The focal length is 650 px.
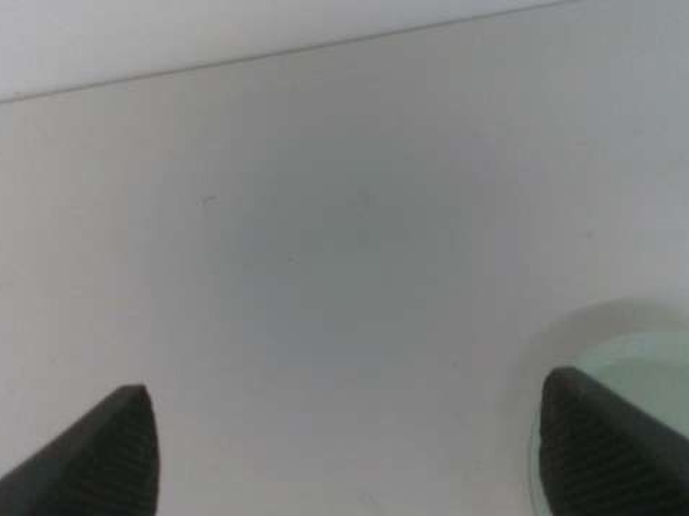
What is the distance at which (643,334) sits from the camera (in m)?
0.449

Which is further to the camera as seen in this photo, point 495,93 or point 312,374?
point 495,93

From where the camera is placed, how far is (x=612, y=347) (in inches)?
17.23

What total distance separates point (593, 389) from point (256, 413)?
0.328m

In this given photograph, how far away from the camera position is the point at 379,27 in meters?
0.537

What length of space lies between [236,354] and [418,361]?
12.0cm

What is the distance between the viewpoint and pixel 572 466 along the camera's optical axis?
10.5cm

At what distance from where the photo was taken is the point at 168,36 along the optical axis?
19.10 inches

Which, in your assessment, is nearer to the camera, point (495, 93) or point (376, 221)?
point (376, 221)

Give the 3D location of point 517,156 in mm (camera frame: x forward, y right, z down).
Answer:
(511, 136, -79)

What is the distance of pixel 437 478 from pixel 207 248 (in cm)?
21.7

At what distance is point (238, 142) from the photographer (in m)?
0.501

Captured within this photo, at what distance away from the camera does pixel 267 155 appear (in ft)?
1.629

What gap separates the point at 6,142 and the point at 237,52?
0.617ft

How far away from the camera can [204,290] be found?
44.4 cm

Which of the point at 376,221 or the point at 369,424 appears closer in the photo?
the point at 369,424

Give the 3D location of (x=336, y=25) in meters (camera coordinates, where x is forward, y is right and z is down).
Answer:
(0.520, -0.006, -0.186)
